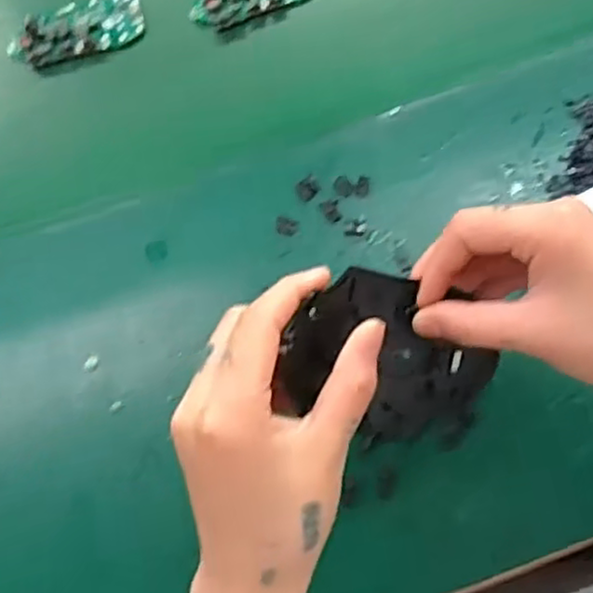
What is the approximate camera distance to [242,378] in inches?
11.09

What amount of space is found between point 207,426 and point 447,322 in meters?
0.115

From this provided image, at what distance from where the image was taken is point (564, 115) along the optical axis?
447mm

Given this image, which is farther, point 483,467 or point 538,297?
point 483,467

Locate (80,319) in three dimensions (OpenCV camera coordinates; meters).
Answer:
(-0.134, 0.013, 0.464)

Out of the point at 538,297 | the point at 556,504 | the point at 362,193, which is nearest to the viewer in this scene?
the point at 538,297

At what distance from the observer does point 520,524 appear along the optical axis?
401 millimetres

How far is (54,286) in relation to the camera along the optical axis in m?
0.471

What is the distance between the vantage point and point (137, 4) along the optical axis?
1.739ft

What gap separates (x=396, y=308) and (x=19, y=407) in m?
0.260

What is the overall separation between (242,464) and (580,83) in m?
0.346

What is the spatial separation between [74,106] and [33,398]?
0.208 m

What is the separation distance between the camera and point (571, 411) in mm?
402

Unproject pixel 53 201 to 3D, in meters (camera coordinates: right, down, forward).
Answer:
(-0.162, -0.067, 0.492)

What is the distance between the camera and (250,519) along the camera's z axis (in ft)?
0.932

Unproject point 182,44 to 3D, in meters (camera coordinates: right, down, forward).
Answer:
(-0.082, -0.190, 0.521)

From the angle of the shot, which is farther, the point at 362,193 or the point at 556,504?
the point at 362,193

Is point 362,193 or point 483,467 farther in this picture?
point 362,193

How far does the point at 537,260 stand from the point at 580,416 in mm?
163

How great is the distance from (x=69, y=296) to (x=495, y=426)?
11.08 inches

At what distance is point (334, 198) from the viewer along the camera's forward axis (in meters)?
0.459

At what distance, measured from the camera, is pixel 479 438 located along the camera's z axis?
1.347 ft

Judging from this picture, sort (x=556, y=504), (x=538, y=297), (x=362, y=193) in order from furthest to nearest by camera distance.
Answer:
(x=362, y=193) → (x=556, y=504) → (x=538, y=297)
